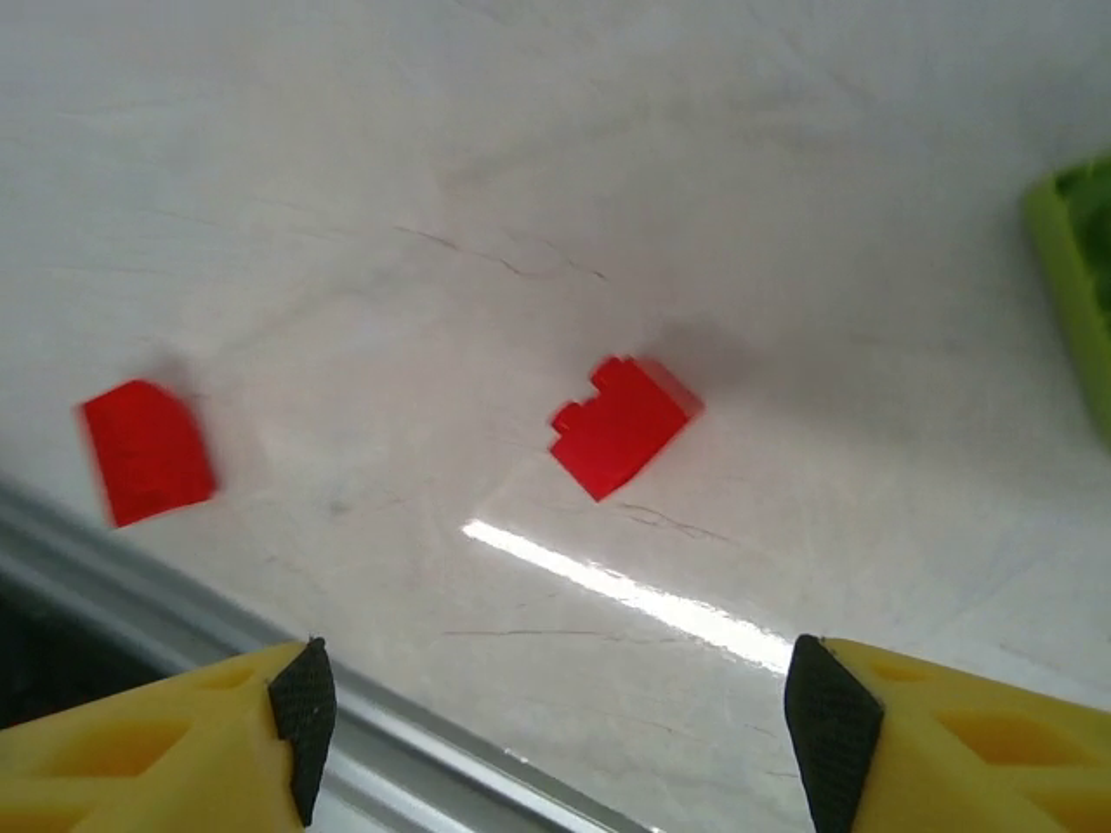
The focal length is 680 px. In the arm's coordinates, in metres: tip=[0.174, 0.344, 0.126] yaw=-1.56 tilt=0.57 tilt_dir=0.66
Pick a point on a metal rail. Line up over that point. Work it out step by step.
Metal rail: pixel (375, 726)
Where the gripper would land: (693, 536)
Error right in the picture ≈ -0.113 m
Error up in the picture ≈ -0.075 m
Picture right, in the arm's axes = (cos(yaw), sin(yaw)) = (cos(-1.56), sin(-1.56)) = (0.011, -1.000)
Picture up, in the arm's axes = (-sin(yaw), cos(yaw)) = (1.000, 0.011)
Move = error right × picture right + error up × picture up = -0.113 × (0.011, -1.000) + (-0.075) × (1.000, 0.011) = (-0.076, 0.112) m
Goal = tip + move = (0.174, 0.344) + (-0.076, 0.112) = (0.098, 0.456) m
Length of the move = √((-0.076)² + 0.112²) = 0.135 m
Lined up before the move (within 0.02 m)? 0.135 ≥ 0.02, so no
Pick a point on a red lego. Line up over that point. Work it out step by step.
Red lego: pixel (622, 422)
Where the gripper would land: (693, 536)
Error right in the picture ≈ -0.011 m
Error up in the picture ≈ 0.033 m
Picture right, in the arm's axes = (cos(yaw), sin(yaw)) = (cos(-1.56), sin(-1.56)) = (0.011, -1.000)
Picture up, in the arm's axes = (-sin(yaw), cos(yaw)) = (1.000, 0.011)
Move = error right × picture right + error up × picture up = -0.011 × (0.011, -1.000) + 0.033 × (1.000, 0.011) = (0.033, 0.011) m
Goal = tip + move = (0.174, 0.344) + (0.033, 0.011) = (0.207, 0.355) m
Length of the move = √(0.033² + 0.011²) = 0.035 m
Lined up before the move (within 0.02 m)? 0.035 ≥ 0.02, so no
